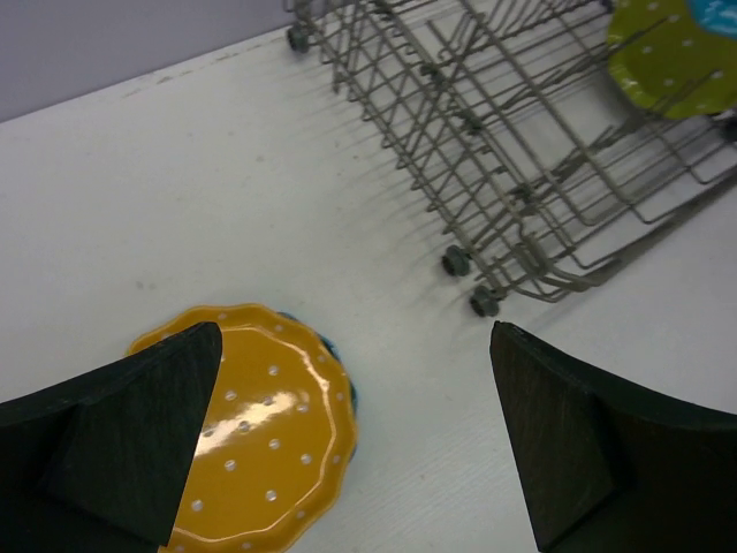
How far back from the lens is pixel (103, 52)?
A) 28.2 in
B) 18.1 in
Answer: B)
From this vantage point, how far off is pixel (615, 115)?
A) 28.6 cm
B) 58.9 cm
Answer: B)
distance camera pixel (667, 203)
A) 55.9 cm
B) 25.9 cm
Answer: A)
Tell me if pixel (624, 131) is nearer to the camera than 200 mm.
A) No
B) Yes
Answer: A)
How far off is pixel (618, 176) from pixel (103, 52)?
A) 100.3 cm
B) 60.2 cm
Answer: B)
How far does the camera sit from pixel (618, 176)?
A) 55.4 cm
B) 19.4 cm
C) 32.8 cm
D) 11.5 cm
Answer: A)
